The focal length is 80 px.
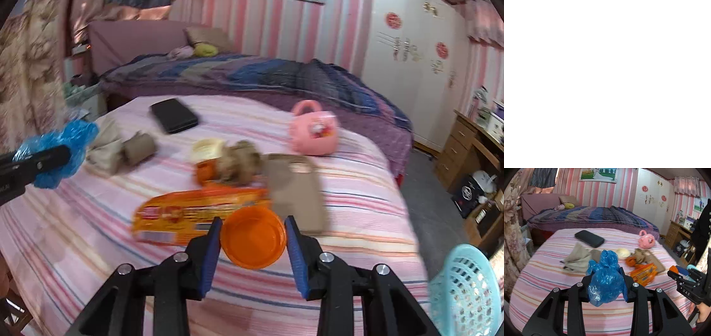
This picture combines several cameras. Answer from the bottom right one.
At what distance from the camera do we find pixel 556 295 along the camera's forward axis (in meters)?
0.053

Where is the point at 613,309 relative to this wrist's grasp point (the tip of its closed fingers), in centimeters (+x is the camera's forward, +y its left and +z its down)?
(1.3, -1.4, 9.8)

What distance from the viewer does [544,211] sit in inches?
40.76

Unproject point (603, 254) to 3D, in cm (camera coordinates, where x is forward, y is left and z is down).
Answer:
(13.3, 0.7, 0.7)

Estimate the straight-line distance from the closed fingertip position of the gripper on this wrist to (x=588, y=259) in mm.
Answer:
107

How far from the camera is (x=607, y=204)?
2.432 m

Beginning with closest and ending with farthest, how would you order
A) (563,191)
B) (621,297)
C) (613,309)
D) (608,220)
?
(613,309) < (621,297) < (608,220) < (563,191)

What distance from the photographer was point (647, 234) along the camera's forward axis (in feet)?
1.258

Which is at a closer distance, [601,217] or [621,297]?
[621,297]

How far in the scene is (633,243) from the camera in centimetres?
41.6

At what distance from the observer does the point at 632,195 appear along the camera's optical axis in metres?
2.062

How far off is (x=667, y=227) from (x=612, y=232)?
9.299 feet

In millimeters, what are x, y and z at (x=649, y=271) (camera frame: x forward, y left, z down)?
(240, -142, 71)

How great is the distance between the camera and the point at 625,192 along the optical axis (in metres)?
2.169

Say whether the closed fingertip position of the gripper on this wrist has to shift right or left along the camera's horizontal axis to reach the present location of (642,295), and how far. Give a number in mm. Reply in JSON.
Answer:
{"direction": "right", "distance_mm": 33}

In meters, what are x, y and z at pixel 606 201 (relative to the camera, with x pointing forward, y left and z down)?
(2.364, 0.026, -1.663)

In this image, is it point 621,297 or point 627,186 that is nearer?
point 621,297

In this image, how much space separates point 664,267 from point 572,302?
0.364 metres

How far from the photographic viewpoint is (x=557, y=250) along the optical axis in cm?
28.5

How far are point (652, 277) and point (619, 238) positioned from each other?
26.7cm

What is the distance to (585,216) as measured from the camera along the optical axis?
34.90 inches

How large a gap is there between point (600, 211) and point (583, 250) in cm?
118.9

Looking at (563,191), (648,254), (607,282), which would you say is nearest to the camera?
(607,282)

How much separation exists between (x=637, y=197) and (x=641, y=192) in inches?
8.77

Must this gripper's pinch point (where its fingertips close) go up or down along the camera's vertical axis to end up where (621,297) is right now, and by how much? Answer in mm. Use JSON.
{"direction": "down", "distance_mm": 83}

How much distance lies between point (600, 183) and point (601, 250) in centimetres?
278.4

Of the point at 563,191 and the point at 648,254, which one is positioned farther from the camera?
the point at 563,191
